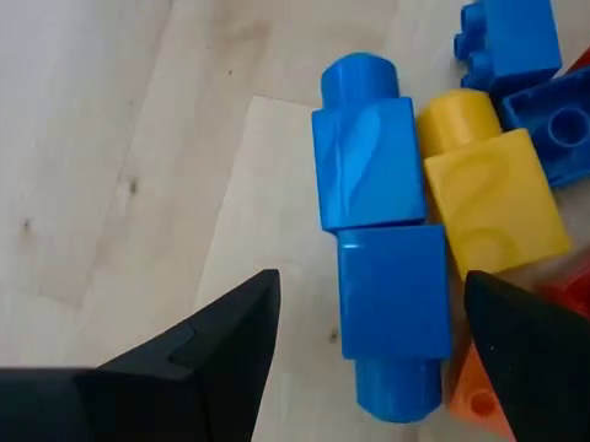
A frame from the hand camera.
In this photo, which edge of the blue block @ [505, 42] faces toward the small blue studded plastic brick @ [369, 166]: left or right?
Left
If the small blue studded plastic brick @ [369, 166] tows the blue block @ [505, 42] behind it, which way is the pair heading in the image, left or right?
Left
